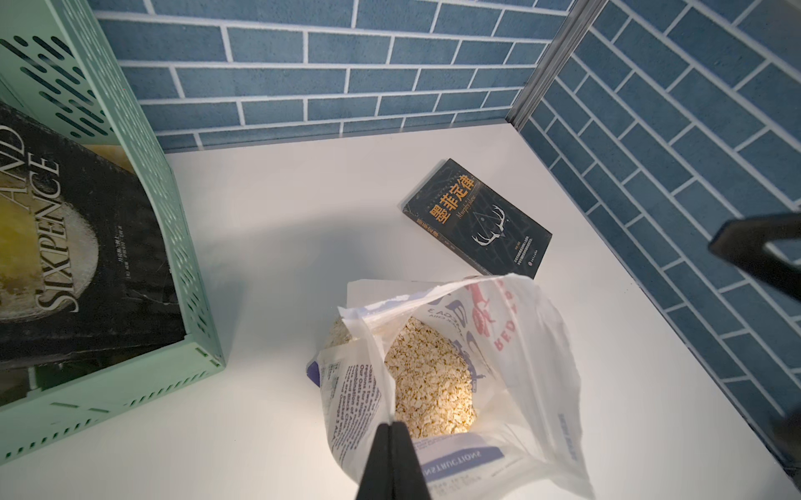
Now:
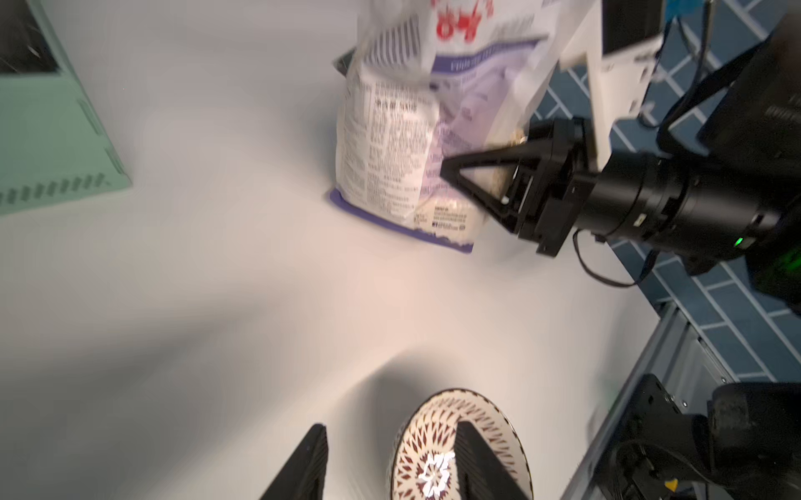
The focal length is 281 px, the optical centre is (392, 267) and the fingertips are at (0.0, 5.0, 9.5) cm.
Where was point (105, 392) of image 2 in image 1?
out of view
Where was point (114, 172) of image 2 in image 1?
[214, 367]
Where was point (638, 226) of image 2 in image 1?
out of view
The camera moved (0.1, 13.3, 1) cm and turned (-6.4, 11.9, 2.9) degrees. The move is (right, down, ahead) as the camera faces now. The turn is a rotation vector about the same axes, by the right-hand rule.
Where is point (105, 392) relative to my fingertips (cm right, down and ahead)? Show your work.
Match in image 1: out of view, so can't triangulate
Estimated depth ≈ 17.6 cm
Right of the camera ≈ -18.0 cm
Down from the camera ≈ 7.3 cm
From the fingertips = (right, down, depth) - fingertips = (-18.0, 7.3, 17.6) - (0.0, 5.0, 9.5) = (-18.0, 2.3, 8.1) cm
Between the fingers? no
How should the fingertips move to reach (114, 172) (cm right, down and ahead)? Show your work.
Match in image 1: (214, 367)
Lens distortion: small
Corrected for the turn = (214, 367) rotated by (6.4, -11.9, -2.9) degrees = (134, 358)
Shift in y = 358 - 172 = 186 px
Pixels from centre = 358 - 267 = 91 px
Depth = (focal length * move down - pixels from centre * move ahead) / shift = (281 * 13.3 - 91 * 1) / 186 = (3737.3 - 91) / 186 = 3646.3 / 186 = 19.6 cm
Right of the camera ≈ -19.3 cm
Down from the camera ≈ -6.3 cm
From the fingertips = (right, down, depth) - fingertips = (-19.3, -6.3, 19.6) - (0.0, 5.0, 9.5) = (-19.3, -11.3, 10.1) cm
Between the fingers? no
